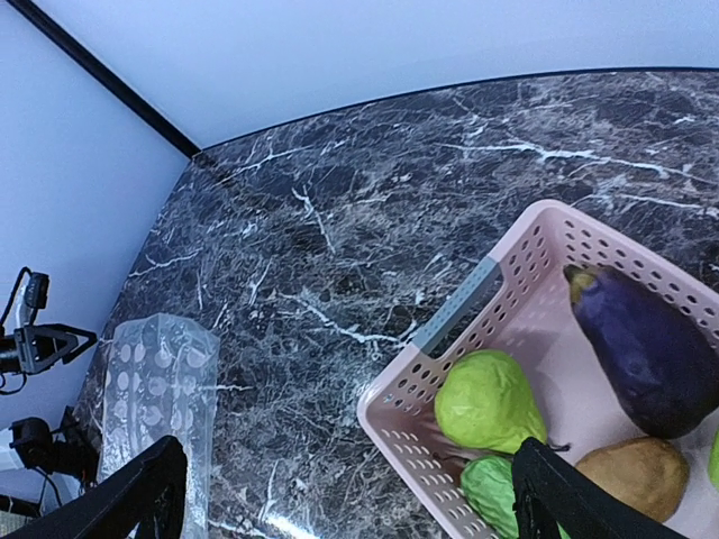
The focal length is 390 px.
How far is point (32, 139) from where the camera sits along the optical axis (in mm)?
607

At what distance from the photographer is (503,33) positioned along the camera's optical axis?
1.355 feet

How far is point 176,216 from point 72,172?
285 millimetres

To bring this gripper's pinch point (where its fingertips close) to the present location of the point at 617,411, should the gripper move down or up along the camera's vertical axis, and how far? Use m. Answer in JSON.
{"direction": "down", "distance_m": 0.051}

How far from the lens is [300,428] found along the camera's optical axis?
0.366 m

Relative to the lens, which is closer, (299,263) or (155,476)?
(155,476)

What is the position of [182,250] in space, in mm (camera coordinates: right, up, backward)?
(-313, 36, -678)

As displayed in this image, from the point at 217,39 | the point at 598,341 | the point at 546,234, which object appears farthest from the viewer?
the point at 217,39

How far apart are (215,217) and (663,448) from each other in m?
0.695

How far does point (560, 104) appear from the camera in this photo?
38.2 centimetres

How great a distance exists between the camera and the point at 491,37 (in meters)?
0.426

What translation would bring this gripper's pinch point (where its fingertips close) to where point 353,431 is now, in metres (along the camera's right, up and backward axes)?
(0.004, -0.098, -0.242)

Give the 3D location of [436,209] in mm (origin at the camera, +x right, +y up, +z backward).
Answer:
(95, 66, -410)

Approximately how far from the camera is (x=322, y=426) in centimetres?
35.4

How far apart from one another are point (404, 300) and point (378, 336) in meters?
0.044

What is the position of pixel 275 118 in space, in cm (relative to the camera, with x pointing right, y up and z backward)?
(-15.0, 31.0, -73.7)

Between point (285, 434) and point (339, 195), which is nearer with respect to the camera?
point (285, 434)

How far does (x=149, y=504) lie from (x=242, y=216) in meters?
0.578

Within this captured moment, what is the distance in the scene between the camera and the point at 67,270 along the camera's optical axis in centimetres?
70.4

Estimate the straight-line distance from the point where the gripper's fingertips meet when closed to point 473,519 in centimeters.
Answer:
17.9

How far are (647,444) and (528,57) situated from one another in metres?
0.479

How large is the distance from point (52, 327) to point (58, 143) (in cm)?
49.3

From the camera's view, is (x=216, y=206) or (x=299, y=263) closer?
(x=299, y=263)

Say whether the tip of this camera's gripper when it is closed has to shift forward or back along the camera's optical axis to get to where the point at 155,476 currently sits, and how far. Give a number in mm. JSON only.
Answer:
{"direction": "back", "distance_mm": 17}

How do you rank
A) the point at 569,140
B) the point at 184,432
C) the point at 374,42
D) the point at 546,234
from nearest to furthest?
the point at 546,234, the point at 569,140, the point at 184,432, the point at 374,42

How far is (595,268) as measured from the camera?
0.233 m

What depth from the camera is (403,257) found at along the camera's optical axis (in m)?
0.402
